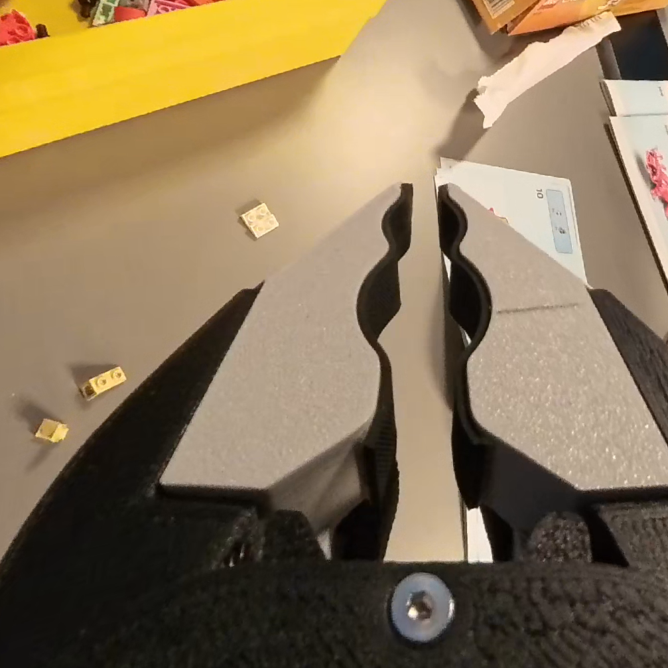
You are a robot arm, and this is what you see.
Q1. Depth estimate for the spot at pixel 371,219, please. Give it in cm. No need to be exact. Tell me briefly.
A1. Along the camera's viewing axis, the spot at pixel 371,219 is 11 cm out.

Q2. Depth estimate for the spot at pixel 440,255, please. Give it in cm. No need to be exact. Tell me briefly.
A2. Along the camera's viewing axis, the spot at pixel 440,255 is 36 cm out.

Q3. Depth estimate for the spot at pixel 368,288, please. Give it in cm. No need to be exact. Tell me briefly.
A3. Along the camera's viewing axis, the spot at pixel 368,288 is 10 cm out.

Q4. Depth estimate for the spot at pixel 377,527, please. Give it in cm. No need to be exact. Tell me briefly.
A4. Along the camera's viewing axis, the spot at pixel 377,527 is 32 cm out.

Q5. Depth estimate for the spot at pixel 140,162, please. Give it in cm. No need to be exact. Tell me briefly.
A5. Along the camera's viewing axis, the spot at pixel 140,162 is 32 cm out.

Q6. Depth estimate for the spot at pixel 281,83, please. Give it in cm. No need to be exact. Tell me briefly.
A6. Along the camera's viewing axis, the spot at pixel 281,83 is 35 cm out.

